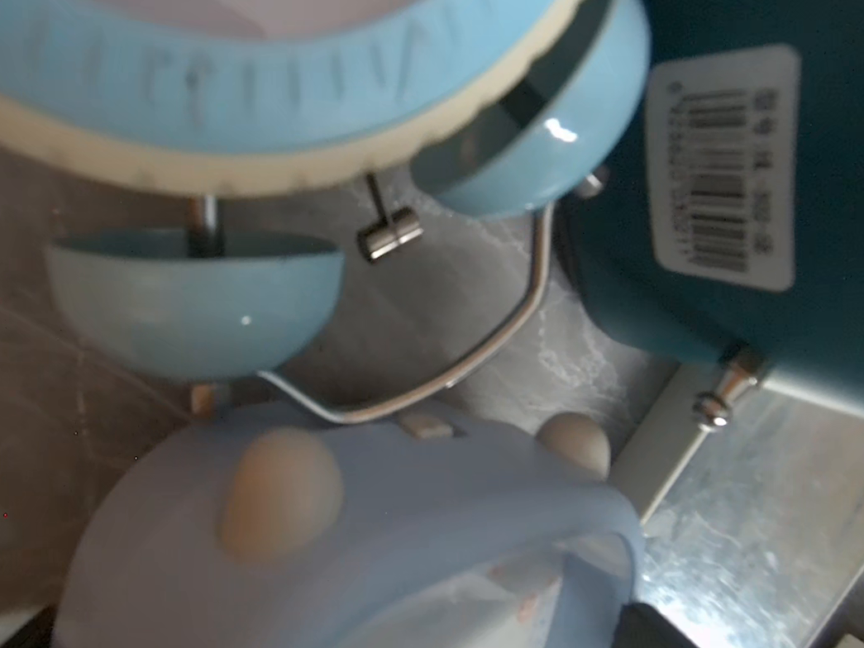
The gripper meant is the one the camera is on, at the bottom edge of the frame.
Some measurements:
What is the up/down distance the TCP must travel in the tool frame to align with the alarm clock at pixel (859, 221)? Looks like 0.068 m up.
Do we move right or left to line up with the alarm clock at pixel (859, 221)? Right, I think.
